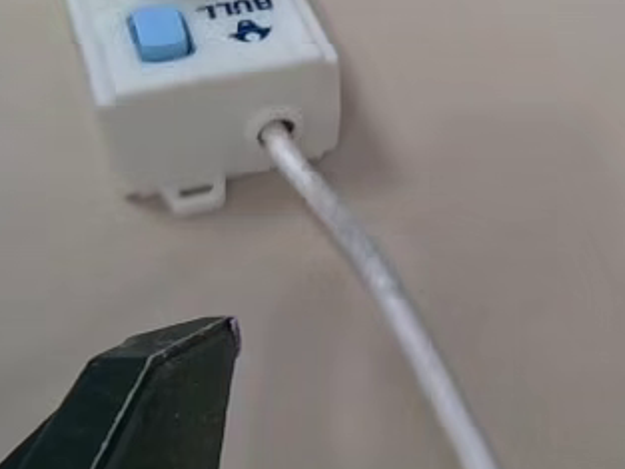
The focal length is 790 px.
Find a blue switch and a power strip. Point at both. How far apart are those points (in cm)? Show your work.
Blue switch: at (160, 36), depth ≈ 19.3 cm
Power strip: at (214, 52), depth ≈ 19.7 cm
Difference across the image ≈ 1.2 cm
Depth difference = 19.7 - 19.3 = 0.4 cm
Distance = sqrt(difference across the image^2 + depth difference^2) = sqrt(1.2^2 + 0.4^2) = 1.3 cm
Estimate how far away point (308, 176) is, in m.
0.208
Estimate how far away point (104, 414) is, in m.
0.069
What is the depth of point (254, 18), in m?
0.208
